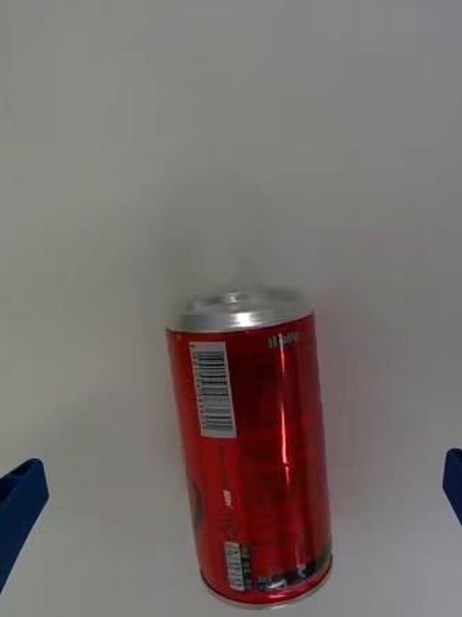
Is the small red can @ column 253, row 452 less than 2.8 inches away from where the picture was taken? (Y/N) N
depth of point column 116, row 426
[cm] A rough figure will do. 24 centimetres, roughly.
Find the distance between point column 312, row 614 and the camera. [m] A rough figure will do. Depth: 0.24 metres.
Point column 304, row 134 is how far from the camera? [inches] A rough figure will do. 8 inches.
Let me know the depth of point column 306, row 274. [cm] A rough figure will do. Somewhere near 21 centimetres.
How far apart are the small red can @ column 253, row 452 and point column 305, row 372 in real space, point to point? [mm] Looks like 31 millimetres.
